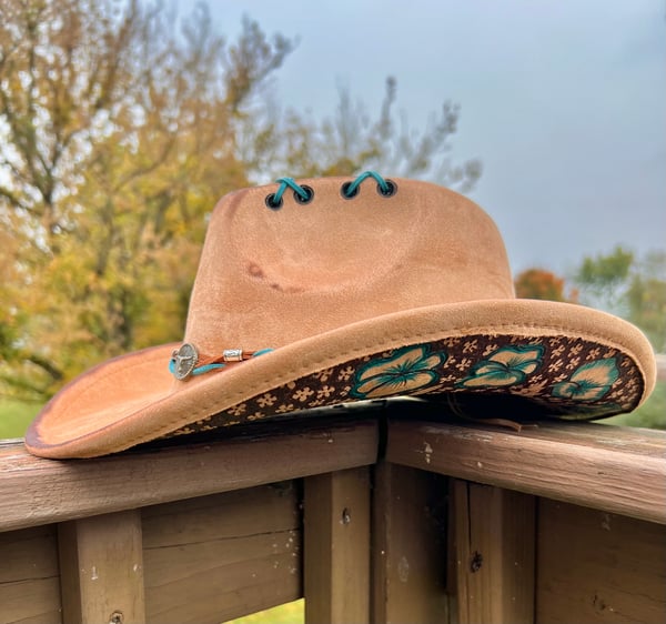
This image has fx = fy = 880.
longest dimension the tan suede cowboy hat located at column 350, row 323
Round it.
I'd say 14 inches.
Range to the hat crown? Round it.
Close to 22 inches.
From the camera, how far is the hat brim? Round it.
Maybe 19 inches.
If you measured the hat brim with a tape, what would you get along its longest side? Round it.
Approximately 13 inches.
